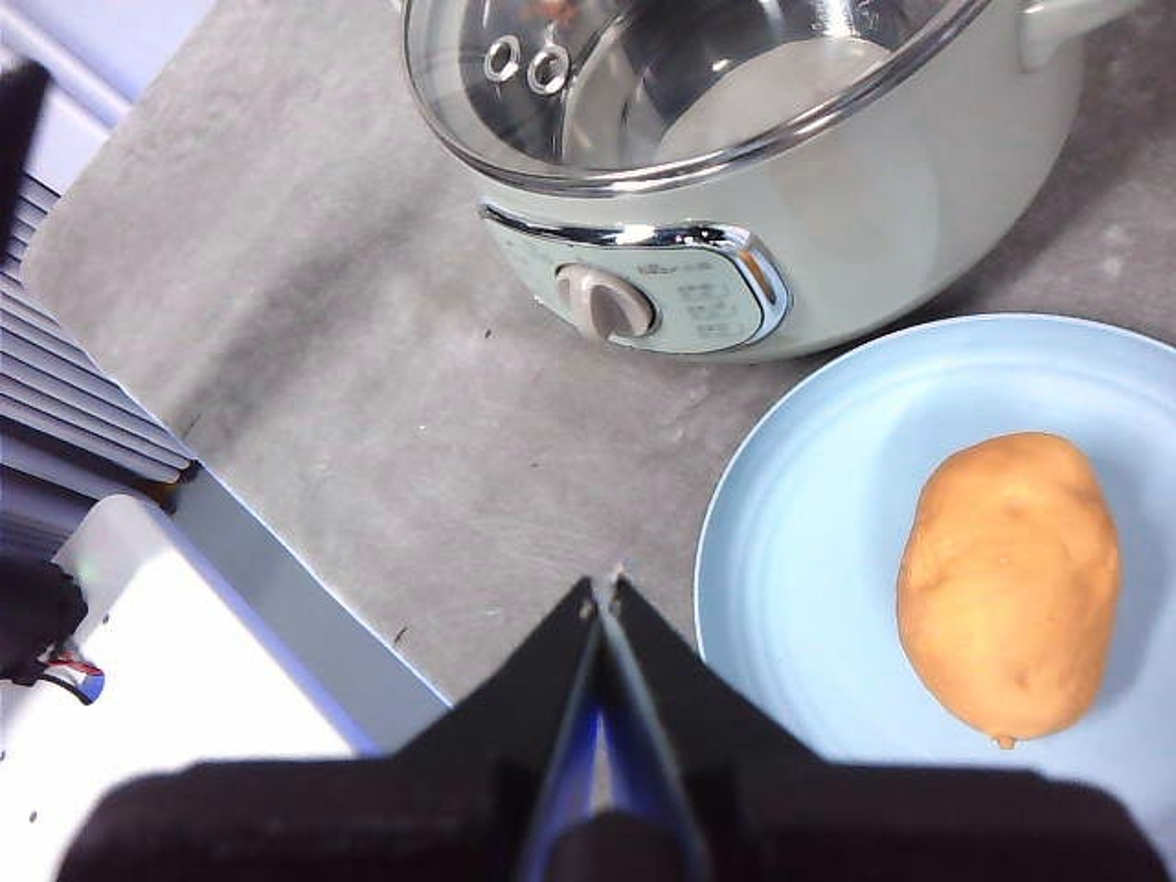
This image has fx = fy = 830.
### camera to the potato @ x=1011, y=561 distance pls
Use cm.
24.1 cm

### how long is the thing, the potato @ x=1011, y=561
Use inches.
3.6 in

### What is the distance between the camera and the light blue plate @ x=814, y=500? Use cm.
32.8 cm

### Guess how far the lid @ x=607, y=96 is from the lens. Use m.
0.403 m

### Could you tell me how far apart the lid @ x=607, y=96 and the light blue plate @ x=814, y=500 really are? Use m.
0.220 m

